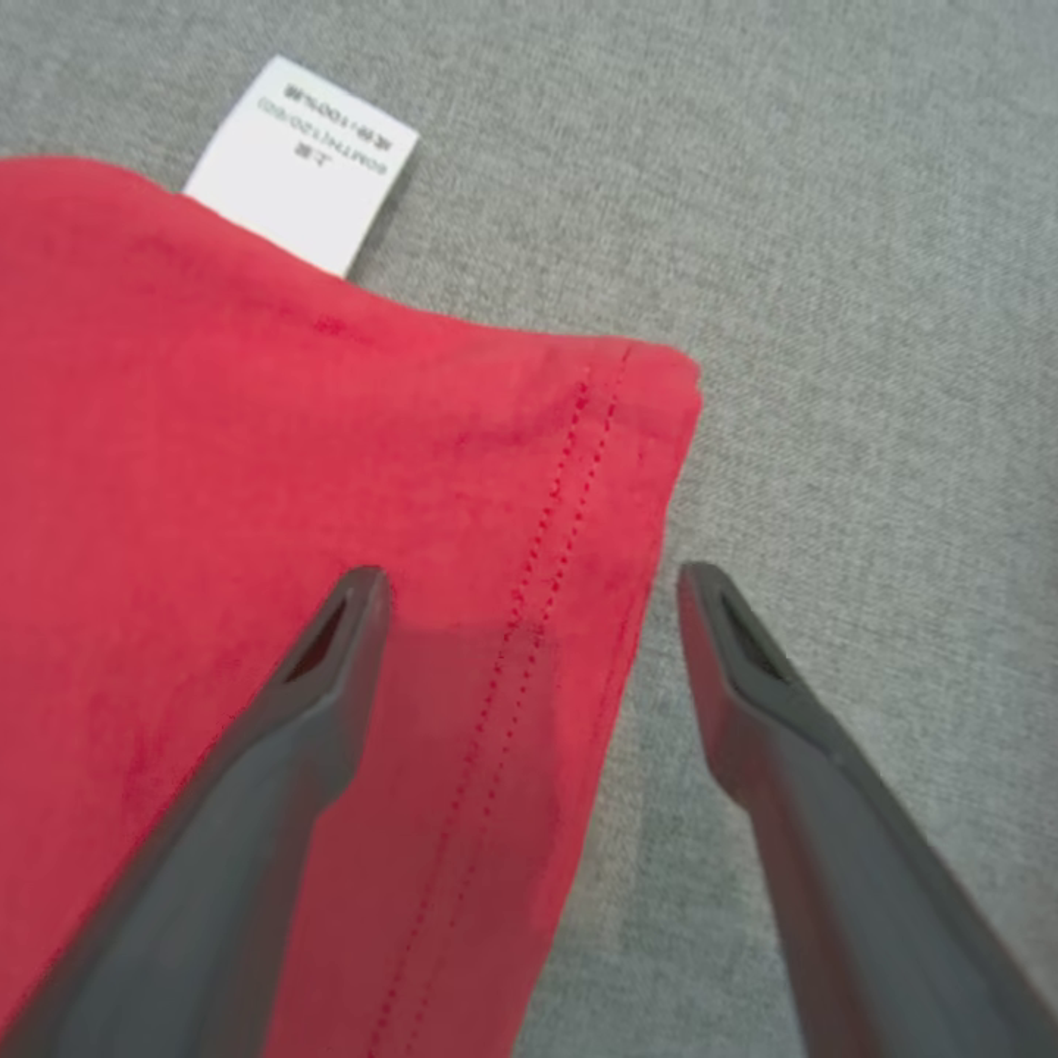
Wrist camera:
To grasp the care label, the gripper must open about 3 cm.
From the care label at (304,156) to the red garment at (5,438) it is 6 cm.
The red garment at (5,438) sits 10 cm from the camera.
